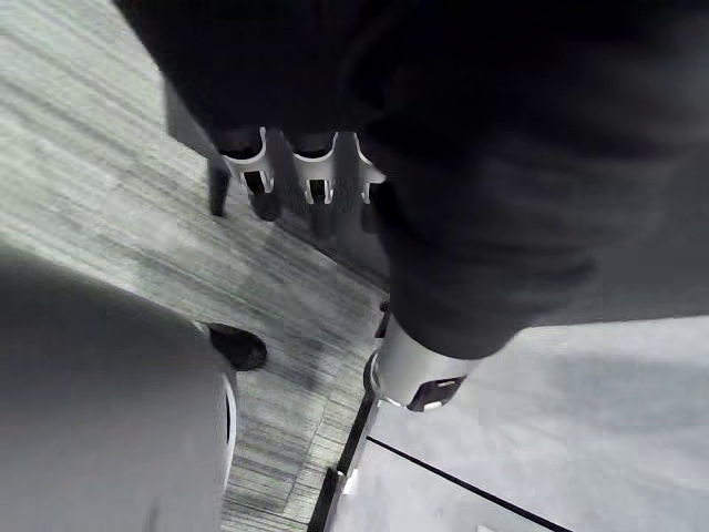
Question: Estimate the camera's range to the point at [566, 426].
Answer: 12.7 inches

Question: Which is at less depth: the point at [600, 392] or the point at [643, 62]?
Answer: The point at [643, 62]

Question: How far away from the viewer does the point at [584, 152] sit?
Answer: 1.8 inches

